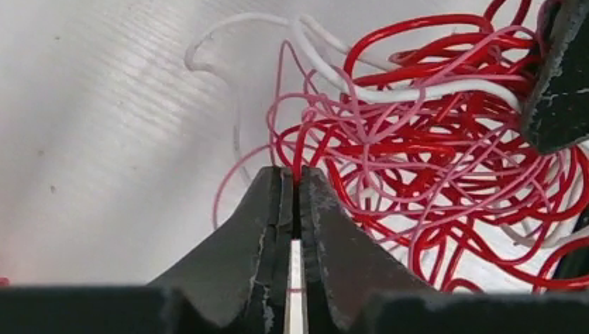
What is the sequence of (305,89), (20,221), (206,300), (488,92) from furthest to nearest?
(305,89) > (20,221) > (488,92) > (206,300)

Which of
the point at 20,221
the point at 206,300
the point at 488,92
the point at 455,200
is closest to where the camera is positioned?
the point at 206,300

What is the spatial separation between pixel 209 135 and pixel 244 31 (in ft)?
0.176

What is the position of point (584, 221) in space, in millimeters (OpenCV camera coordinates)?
(172, 32, 364)

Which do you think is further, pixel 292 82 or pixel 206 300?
pixel 292 82

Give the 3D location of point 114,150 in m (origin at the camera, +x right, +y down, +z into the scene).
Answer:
(-0.083, -0.008, 0.281)

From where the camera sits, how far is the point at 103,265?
284 millimetres

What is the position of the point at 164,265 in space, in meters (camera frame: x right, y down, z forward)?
(-0.061, 0.046, 0.292)

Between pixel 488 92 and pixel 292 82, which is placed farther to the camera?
pixel 292 82

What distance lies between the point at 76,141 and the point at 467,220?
0.574 ft

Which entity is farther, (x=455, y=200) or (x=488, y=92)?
(x=455, y=200)

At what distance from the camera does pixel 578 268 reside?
1.195 feet

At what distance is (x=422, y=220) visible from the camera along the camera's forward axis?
7.49 inches

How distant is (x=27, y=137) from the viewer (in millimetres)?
270

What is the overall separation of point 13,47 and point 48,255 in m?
0.093

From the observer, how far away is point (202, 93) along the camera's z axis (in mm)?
291

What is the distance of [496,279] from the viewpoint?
349 mm

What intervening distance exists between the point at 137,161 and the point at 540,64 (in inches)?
7.47

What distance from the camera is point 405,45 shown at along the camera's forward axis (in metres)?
0.321

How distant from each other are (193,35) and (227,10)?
0.82 inches

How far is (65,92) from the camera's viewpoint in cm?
27.3

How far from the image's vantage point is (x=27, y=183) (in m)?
0.271
